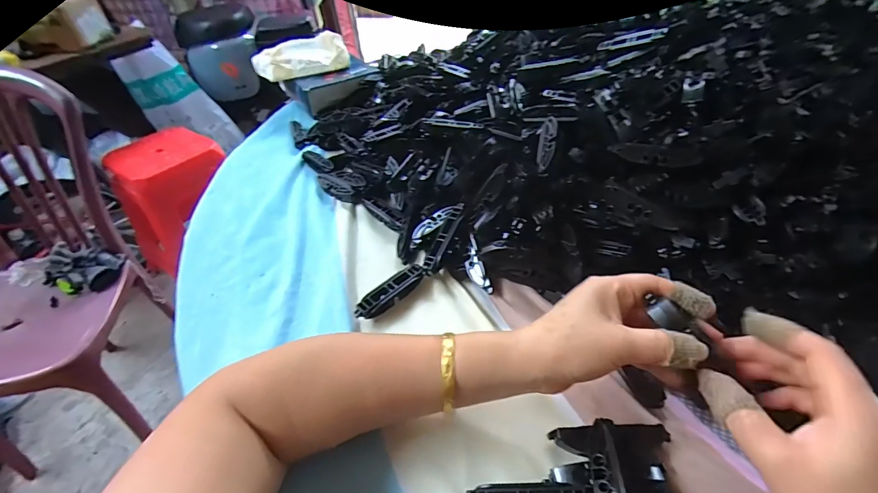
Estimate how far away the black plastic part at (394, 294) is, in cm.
38.1
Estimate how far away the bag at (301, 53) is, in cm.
68.5
